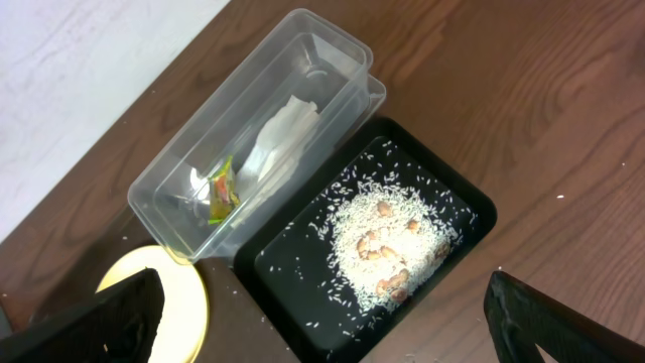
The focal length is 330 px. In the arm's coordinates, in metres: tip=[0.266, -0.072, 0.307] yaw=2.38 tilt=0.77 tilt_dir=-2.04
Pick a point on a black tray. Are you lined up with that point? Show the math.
Black tray: at (285, 247)
Spot straight below the gripper: (391, 285)
Offset right in the image ≈ -0.134 m
Offset up in the image ≈ 0.046 m
Image right, in the arm's axes = (cos(yaw), sin(yaw)) = (cos(2.38), sin(2.38)) = (-0.724, 0.690)
Image up, in the arm's axes = (-sin(yaw), cos(yaw)) = (-0.690, -0.724)
Move = offset right × image right + offset up × image up = -0.134 × (-0.724, 0.690) + 0.046 × (-0.690, -0.724) = (0.065, -0.126) m
Goal = tip + move = (0.266, -0.072) + (0.065, -0.126) = (0.331, -0.198) m
Distance to move = √(0.065² + (-0.126)²) = 0.142 m
Lined up (within 0.02 m)? 0.142 ≥ 0.02, so no
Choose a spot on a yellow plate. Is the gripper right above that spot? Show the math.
Yellow plate: at (184, 316)
Spot straight below the gripper: (391, 285)
Offset right in the image ≈ -0.275 m
Offset up in the image ≈ -0.042 m
Image right, in the arm's axes = (cos(yaw), sin(yaw)) = (cos(2.38), sin(2.38)) = (-0.724, 0.690)
Image up, in the arm's axes = (-sin(yaw), cos(yaw)) = (-0.690, -0.724)
Move = offset right × image right + offset up × image up = -0.275 × (-0.724, 0.690) + (-0.042) × (-0.690, -0.724) = (0.228, -0.159) m
Goal = tip + move = (0.266, -0.072) + (0.228, -0.159) = (0.494, -0.231) m
Distance to move = √(0.228² + (-0.159)²) = 0.278 m
Lined up (within 0.02 m)? 0.278 ≥ 0.02, so no
